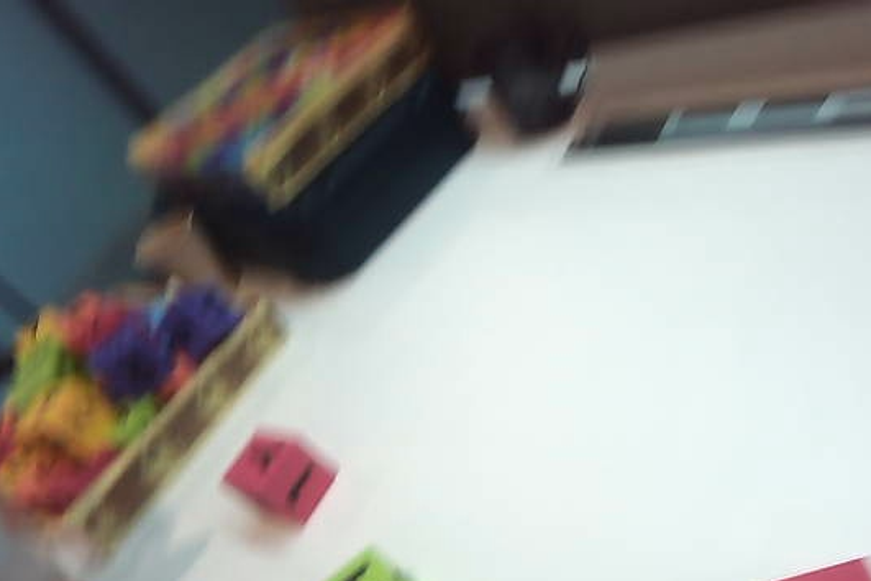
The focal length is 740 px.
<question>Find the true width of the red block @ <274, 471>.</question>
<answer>Approximately 65 mm.</answer>
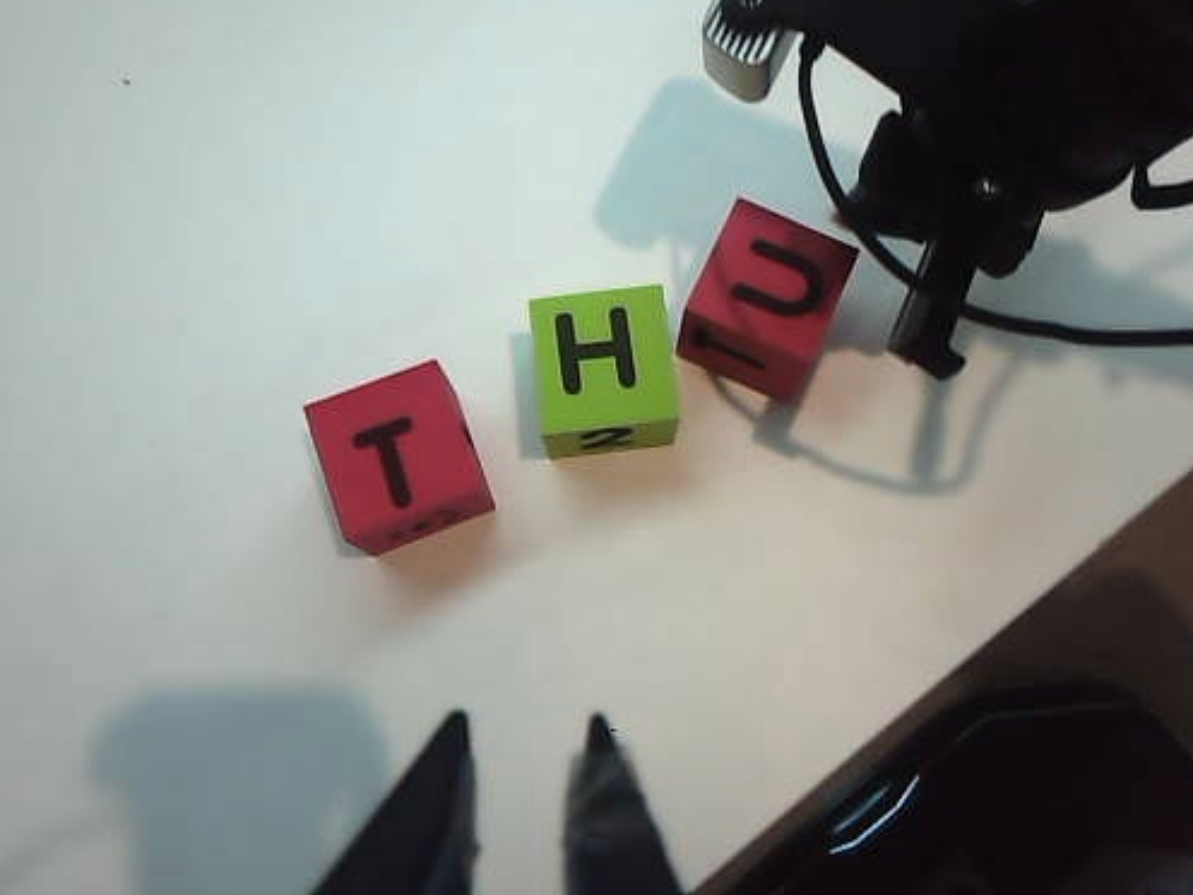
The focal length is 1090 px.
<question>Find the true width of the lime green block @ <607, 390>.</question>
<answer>Approximately 49 mm.</answer>
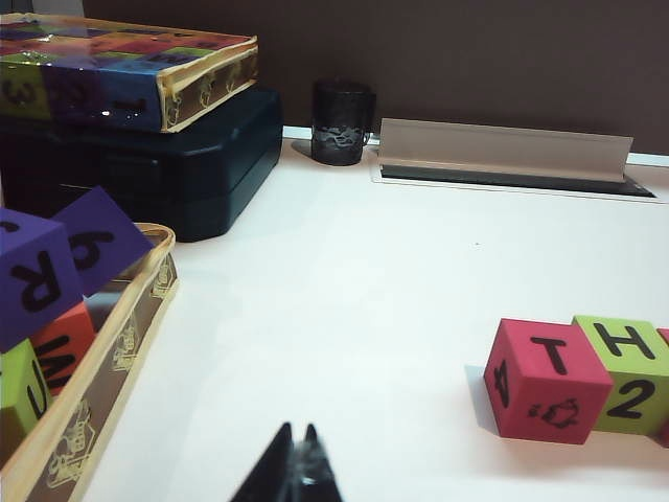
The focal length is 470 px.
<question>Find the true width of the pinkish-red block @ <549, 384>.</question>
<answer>Approximately 77 mm.</answer>
